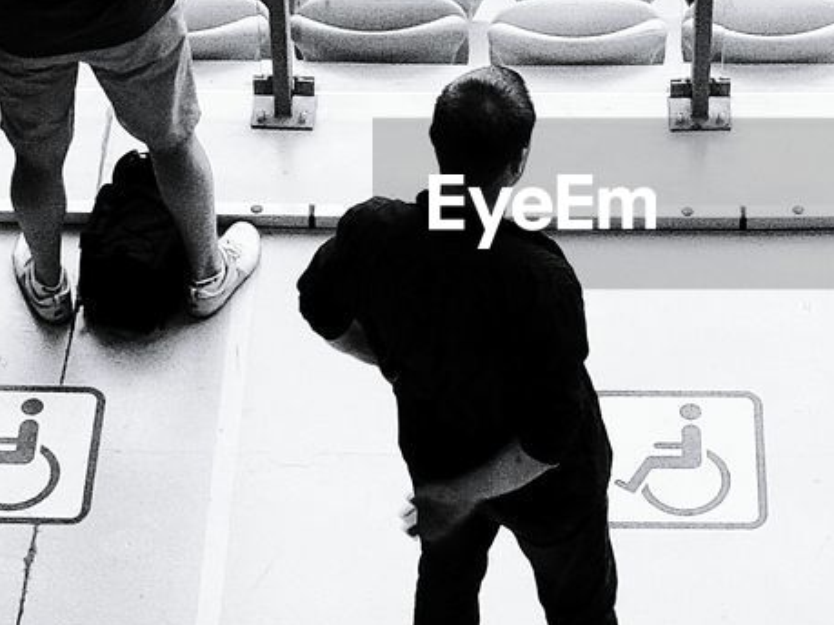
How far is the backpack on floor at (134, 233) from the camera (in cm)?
479.3
